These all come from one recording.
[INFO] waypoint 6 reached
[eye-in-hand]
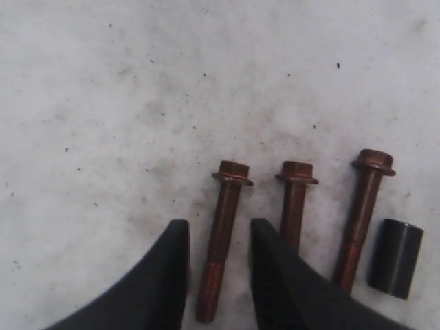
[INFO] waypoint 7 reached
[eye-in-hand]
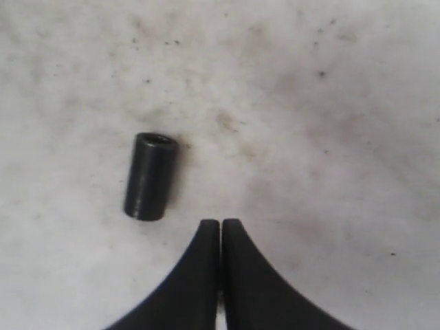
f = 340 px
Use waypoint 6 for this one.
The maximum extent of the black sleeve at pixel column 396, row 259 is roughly 0.033m.
